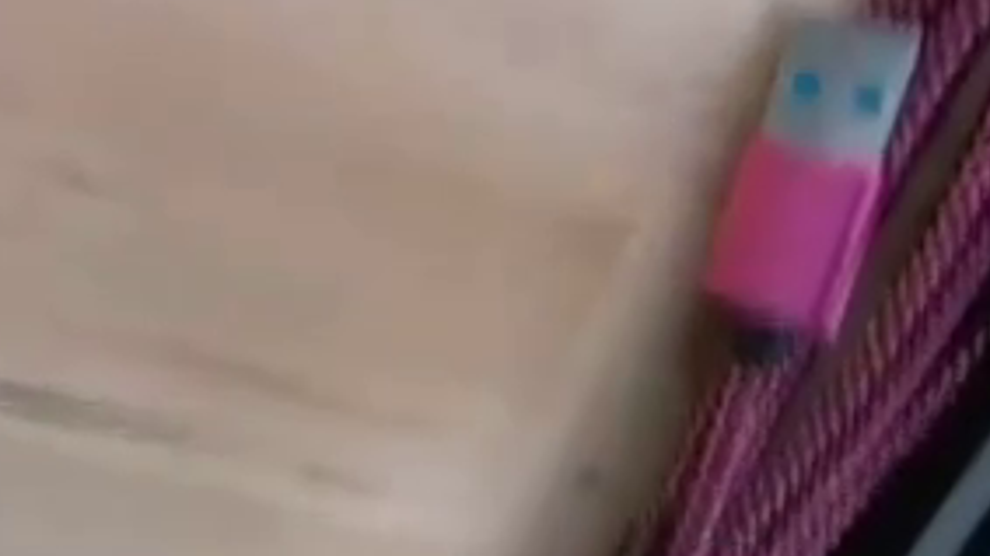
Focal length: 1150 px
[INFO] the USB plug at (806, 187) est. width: 15 mm
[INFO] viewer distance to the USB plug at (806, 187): 116 mm
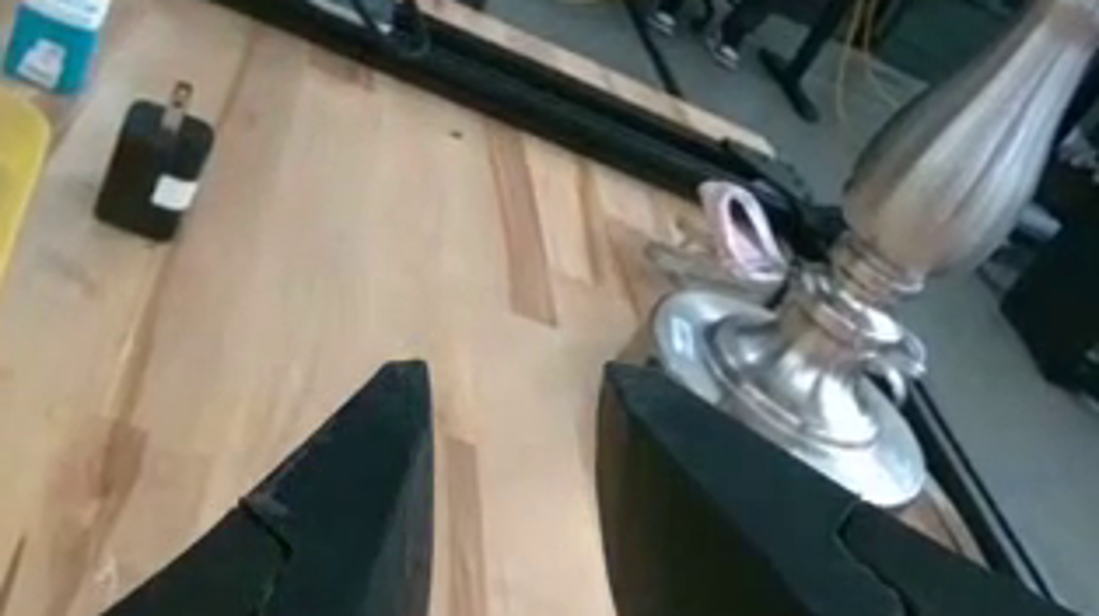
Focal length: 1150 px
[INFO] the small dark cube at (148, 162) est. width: 30 mm
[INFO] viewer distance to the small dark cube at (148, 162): 402 mm
